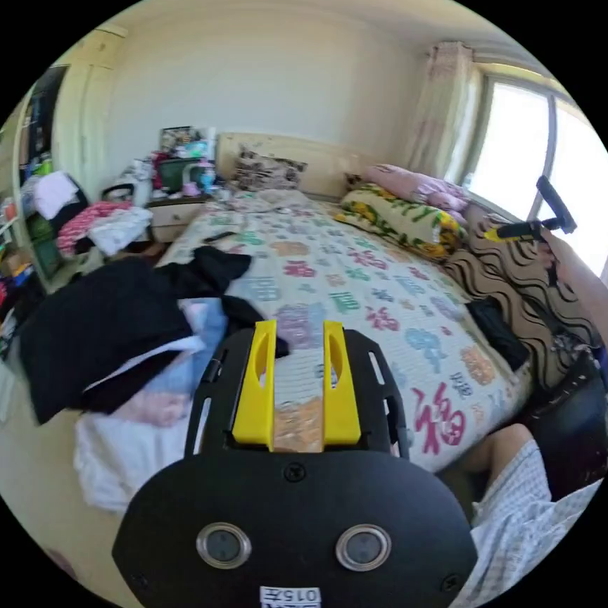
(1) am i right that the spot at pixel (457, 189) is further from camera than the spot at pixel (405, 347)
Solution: Yep.
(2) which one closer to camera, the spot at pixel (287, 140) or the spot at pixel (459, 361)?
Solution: I'd say the spot at pixel (459, 361).
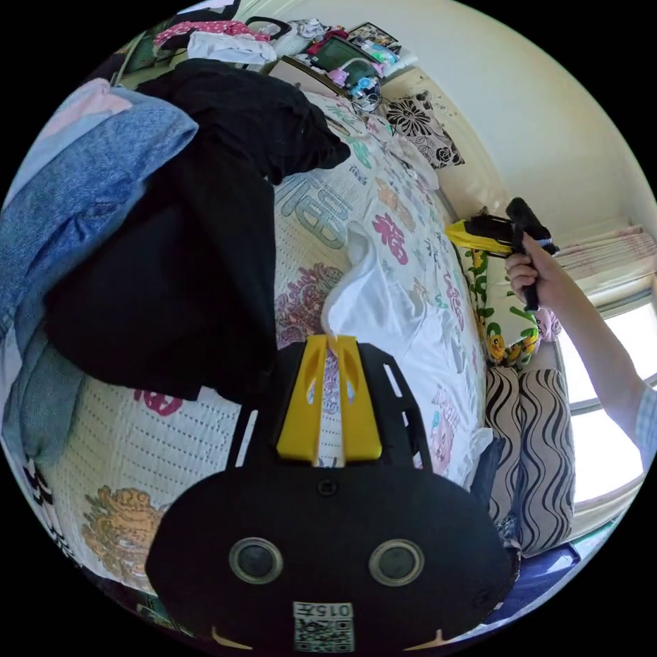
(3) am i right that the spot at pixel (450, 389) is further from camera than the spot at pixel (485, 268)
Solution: Nope.
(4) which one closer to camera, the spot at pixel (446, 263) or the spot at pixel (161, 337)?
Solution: I'd say the spot at pixel (161, 337).
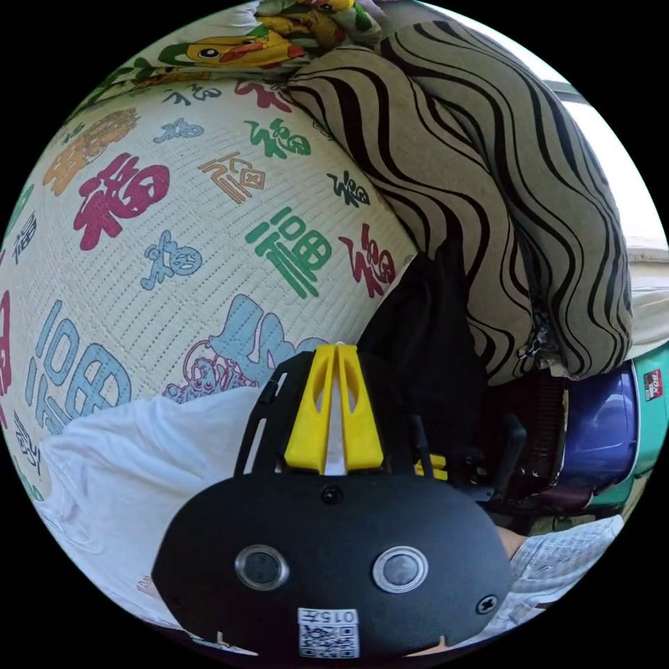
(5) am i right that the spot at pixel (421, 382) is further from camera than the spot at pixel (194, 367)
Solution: Yep.
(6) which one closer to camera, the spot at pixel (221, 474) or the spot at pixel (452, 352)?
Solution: I'd say the spot at pixel (221, 474).
